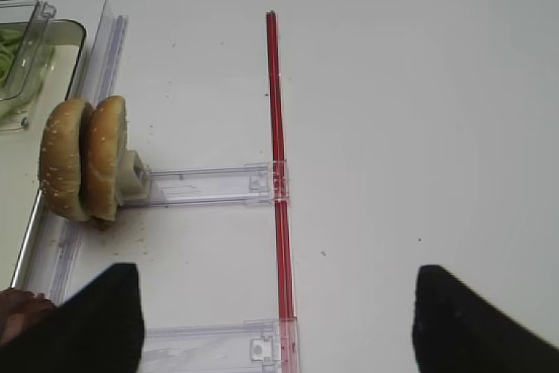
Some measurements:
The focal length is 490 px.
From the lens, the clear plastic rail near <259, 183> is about 41 centimetres away.
